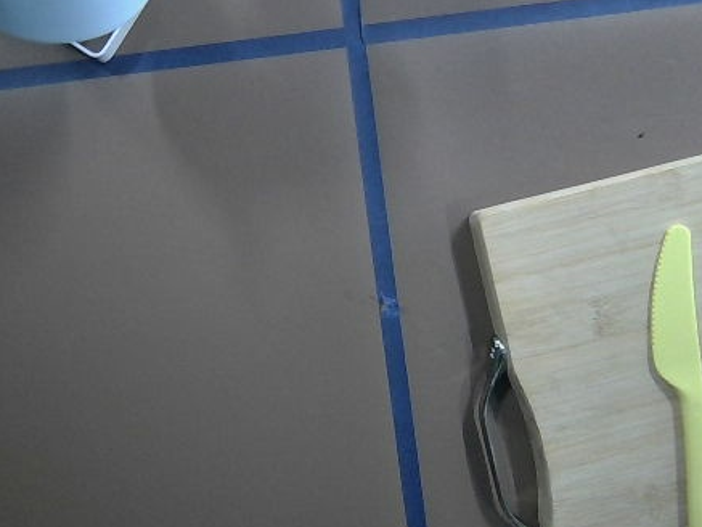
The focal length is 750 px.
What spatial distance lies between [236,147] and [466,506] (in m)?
0.212

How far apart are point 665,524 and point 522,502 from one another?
68 mm

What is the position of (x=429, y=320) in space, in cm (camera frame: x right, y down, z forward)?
(3.9, 2.8, 37.5)

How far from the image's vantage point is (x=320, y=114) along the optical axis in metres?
0.364

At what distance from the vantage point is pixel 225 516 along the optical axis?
37.1 centimetres

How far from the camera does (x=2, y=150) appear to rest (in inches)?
13.77

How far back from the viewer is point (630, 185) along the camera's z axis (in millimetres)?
367

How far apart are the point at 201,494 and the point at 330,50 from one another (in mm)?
227

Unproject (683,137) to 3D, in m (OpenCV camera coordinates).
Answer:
(0.166, -0.063, 0.382)

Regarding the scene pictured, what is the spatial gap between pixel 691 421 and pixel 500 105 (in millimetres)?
178

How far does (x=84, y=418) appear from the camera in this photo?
361mm

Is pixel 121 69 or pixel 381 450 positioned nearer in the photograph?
pixel 121 69

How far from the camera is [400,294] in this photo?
1.225 ft

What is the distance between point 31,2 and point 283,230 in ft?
0.531

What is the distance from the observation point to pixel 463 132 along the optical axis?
371 millimetres

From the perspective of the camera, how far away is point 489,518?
1.262 ft

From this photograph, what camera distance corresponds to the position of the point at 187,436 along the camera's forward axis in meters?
0.367

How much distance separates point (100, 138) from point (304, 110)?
100 millimetres

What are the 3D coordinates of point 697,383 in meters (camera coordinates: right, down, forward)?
(0.166, 0.057, 0.373)
